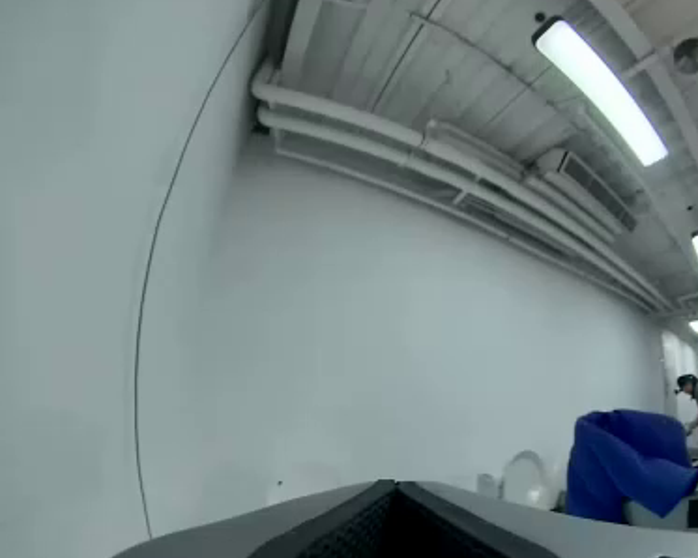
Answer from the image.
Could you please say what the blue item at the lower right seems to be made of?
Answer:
Fabric
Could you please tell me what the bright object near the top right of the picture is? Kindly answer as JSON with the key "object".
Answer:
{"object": "ceiling light"}
Check which of the blue cloth located at 635,465 and the point located at 528,476 is farther from the camera.
Answer:
The point located at 528,476 is the farther one.
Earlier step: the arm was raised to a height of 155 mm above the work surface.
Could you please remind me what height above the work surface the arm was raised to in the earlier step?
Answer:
The arm was raised to a height of 155 mm above the work surface.
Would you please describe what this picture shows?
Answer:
The picture shows a tilted, wide-angle view of an indoor space with plain pale walls, pipes and lighting overhead, blue fabric at the lower right, and part of a dark gripper along the bottom edge.
